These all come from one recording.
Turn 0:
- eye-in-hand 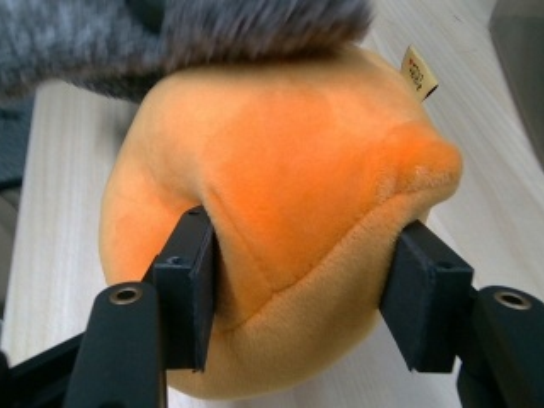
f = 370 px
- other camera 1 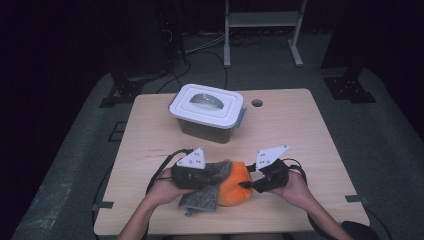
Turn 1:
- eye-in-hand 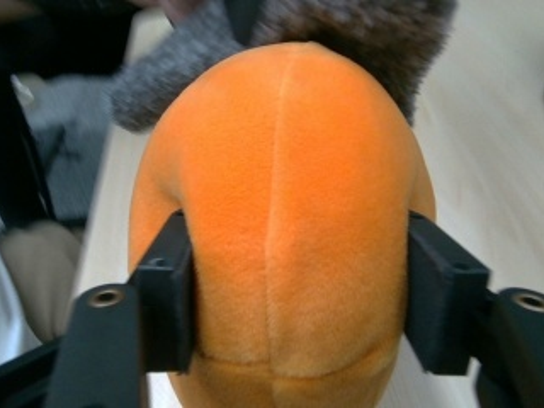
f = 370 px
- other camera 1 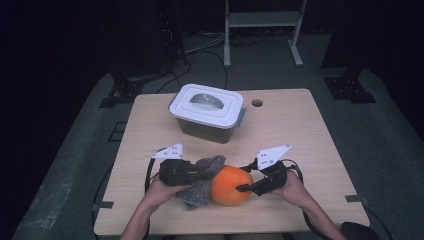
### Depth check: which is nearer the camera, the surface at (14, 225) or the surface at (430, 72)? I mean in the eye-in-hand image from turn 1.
The surface at (430, 72), by the look of it.

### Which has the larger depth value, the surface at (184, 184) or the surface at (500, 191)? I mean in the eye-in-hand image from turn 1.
The surface at (500, 191) is deeper.

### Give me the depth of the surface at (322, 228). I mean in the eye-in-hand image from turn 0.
Estimated at 82 mm.

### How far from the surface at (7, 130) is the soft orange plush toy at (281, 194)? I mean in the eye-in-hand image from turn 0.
~1326 mm

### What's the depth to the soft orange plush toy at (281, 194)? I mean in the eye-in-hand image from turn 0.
Estimated at 81 mm.

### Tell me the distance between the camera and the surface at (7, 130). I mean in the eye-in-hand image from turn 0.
It's about 1101 mm away.

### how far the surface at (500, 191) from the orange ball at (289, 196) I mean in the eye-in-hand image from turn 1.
230 mm

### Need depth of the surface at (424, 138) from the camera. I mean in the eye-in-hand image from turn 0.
It's 83 mm away.

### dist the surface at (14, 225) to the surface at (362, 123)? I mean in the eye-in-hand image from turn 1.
It comes to 494 mm.

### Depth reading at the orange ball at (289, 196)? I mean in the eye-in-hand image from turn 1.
I'd estimate 73 mm.

